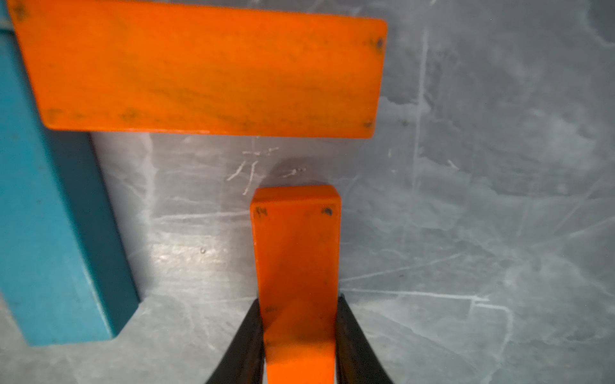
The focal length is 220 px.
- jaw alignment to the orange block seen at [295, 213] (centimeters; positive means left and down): [0, -5]
